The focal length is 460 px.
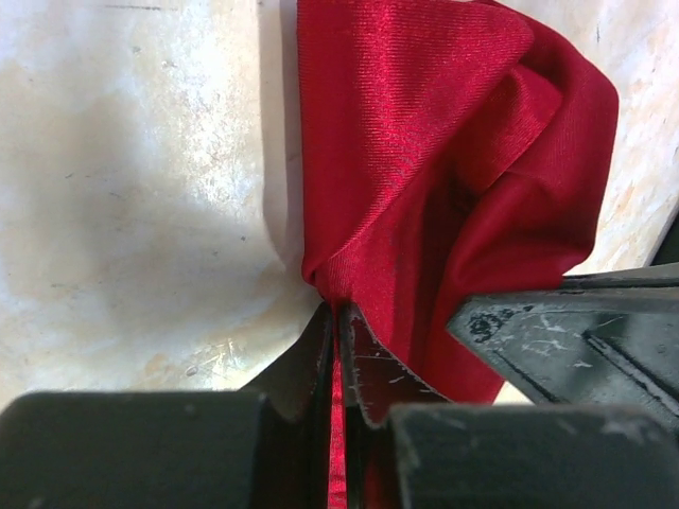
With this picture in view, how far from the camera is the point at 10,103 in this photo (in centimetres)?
8.0

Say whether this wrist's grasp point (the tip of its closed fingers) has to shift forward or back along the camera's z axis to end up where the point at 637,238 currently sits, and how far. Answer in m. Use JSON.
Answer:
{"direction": "forward", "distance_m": 0.164}

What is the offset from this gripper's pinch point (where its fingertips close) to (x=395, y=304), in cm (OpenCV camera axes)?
(1.9, -0.3, 0.3)

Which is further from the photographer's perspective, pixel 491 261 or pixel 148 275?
pixel 491 261

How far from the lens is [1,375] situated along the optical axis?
9.8 centimetres

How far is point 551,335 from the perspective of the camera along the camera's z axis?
123 millimetres

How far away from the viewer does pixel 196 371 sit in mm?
130

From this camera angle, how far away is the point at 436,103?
4.48 inches

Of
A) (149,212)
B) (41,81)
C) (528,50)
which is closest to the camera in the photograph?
(41,81)

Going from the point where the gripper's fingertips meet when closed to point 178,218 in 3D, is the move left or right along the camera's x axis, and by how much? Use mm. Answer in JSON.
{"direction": "left", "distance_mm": 37}

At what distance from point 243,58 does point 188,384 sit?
8.9 cm

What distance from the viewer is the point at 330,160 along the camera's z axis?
11.5cm

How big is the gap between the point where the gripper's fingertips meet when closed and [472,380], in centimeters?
5.2

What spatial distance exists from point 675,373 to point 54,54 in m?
0.158

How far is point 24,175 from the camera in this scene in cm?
8.5

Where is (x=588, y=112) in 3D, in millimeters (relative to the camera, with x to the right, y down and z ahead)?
(73, -41, 134)

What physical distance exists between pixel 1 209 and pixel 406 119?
0.088m

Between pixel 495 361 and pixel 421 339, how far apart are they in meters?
0.037

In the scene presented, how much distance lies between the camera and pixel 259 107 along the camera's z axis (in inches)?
4.26

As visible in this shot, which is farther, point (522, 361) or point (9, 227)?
point (522, 361)

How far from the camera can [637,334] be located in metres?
0.118

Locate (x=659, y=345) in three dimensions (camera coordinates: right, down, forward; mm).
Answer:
(82, 23, 117)

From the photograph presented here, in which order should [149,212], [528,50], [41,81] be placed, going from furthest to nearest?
[528,50] > [149,212] > [41,81]

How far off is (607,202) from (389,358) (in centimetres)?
21.7

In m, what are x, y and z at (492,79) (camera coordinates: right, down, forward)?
(0.039, -0.045, 0.117)

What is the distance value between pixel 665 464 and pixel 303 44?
0.336ft

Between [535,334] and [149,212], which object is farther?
[535,334]
